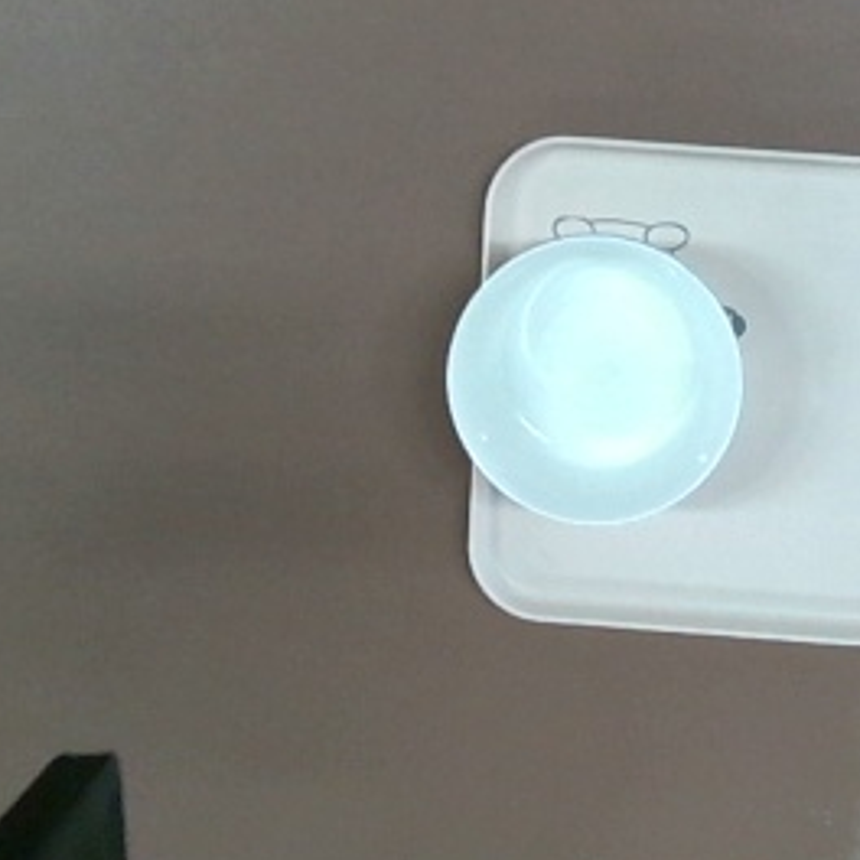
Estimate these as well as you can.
The width across the white bowl works out to 0.120 m.
